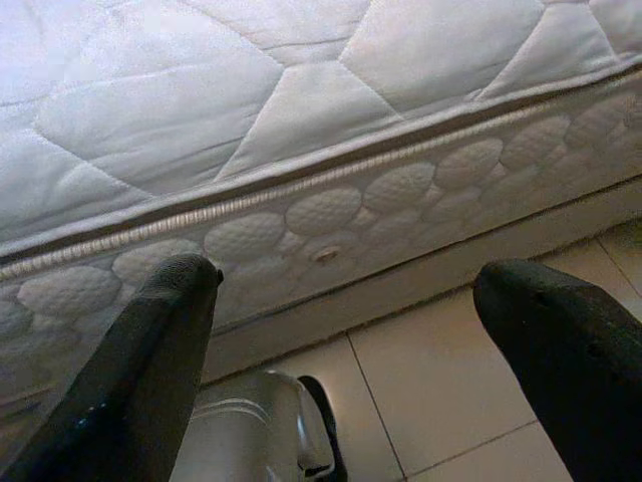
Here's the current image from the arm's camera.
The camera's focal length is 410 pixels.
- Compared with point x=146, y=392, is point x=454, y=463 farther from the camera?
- yes
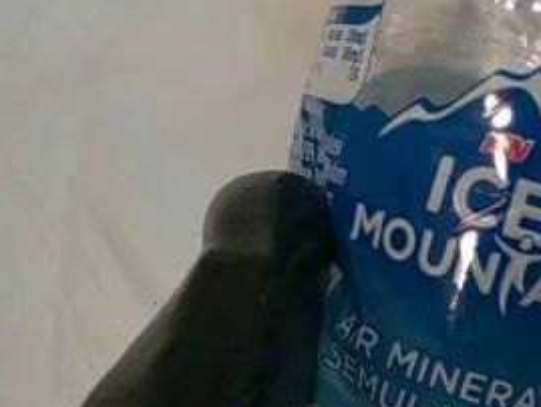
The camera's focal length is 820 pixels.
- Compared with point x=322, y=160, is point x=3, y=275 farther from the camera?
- yes
